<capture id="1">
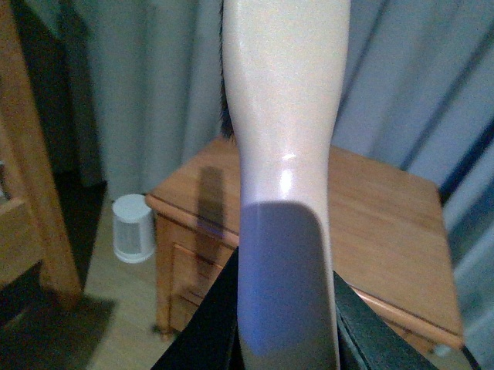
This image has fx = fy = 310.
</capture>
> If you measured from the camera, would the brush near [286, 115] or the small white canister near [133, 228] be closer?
The brush.
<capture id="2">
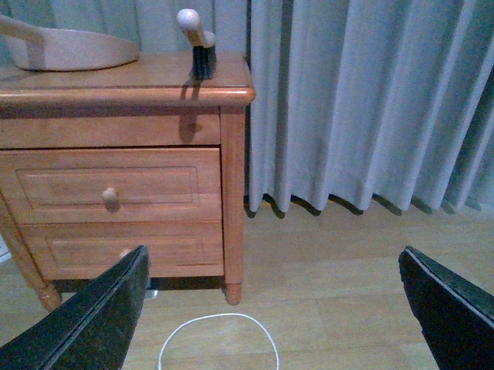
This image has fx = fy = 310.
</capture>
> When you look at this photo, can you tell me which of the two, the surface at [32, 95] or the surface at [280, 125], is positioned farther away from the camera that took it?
The surface at [280, 125].
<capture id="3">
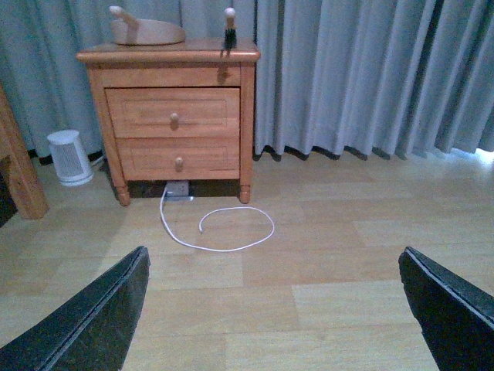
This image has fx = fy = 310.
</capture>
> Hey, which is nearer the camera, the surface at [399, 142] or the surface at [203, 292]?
The surface at [203, 292].
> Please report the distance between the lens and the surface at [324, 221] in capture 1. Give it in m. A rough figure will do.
0.08 m.
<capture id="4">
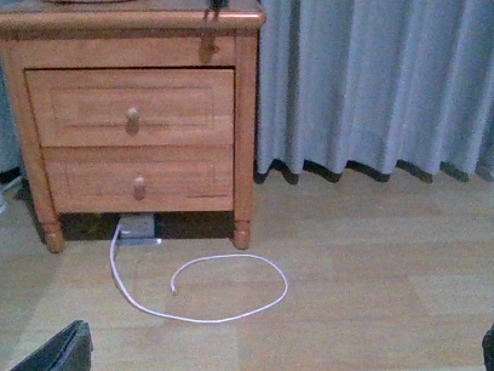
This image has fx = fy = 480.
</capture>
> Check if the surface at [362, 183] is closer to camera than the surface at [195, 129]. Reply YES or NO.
NO.
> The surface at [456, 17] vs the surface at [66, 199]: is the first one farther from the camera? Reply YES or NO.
YES.
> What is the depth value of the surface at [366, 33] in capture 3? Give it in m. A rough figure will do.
1.07 m.
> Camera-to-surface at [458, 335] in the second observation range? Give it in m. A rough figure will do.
0.08 m.
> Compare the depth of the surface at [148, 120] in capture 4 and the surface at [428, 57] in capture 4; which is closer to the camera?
The surface at [148, 120] in capture 4.
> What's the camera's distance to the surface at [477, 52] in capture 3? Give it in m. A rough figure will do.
1.09 m.
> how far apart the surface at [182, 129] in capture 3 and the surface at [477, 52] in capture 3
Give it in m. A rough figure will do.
1.08 m.
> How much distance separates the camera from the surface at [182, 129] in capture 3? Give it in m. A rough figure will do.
0.94 m.
